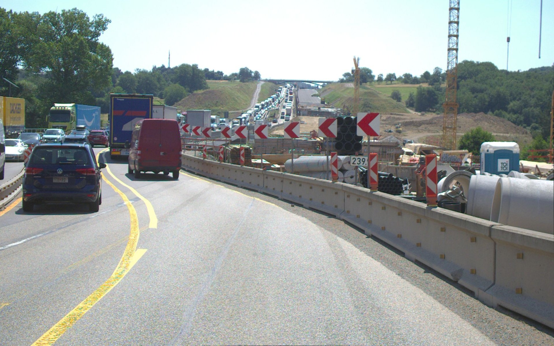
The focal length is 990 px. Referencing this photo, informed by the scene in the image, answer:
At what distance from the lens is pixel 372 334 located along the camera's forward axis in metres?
8.52

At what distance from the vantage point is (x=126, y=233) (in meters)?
17.9

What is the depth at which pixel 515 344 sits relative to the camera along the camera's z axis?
7993 millimetres

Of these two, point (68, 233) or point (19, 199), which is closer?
point (68, 233)

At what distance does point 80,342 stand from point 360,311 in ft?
9.83

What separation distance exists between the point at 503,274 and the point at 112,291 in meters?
4.15

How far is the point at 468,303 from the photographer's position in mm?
10112

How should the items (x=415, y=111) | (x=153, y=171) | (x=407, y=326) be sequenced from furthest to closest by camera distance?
(x=153, y=171), (x=415, y=111), (x=407, y=326)

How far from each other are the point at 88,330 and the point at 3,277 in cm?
376

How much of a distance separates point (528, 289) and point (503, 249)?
2.66 ft

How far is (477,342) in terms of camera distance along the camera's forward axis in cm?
819

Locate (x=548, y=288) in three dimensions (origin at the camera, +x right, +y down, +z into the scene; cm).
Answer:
(240, 104, 870)

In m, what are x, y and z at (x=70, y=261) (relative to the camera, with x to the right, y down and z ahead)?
(-2.79, 1.25, 13.49)

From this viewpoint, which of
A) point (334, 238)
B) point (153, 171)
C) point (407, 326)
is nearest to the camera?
point (407, 326)

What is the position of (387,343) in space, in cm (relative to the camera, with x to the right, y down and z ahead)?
(92, 141, 806)

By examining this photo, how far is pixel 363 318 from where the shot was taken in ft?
30.5

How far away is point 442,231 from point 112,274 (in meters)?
4.27

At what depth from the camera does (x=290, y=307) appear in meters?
9.82

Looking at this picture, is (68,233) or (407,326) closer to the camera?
(407,326)

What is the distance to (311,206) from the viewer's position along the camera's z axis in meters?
26.5

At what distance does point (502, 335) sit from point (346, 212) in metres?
13.8

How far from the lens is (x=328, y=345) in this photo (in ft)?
26.0
